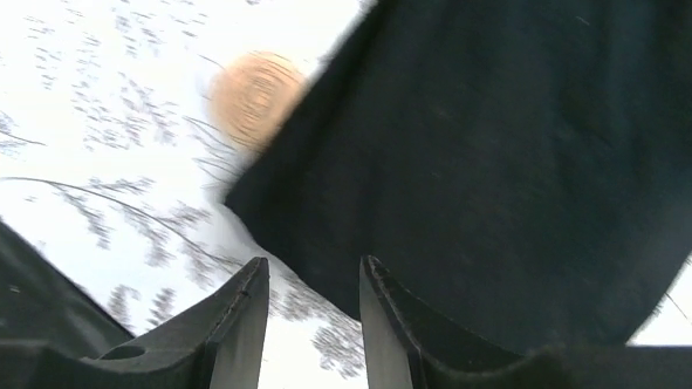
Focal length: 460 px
how much distance between gripper fingers and the black fabric at (490, 142)
I need it in centimetres. Leave out the unit. -> 9.3
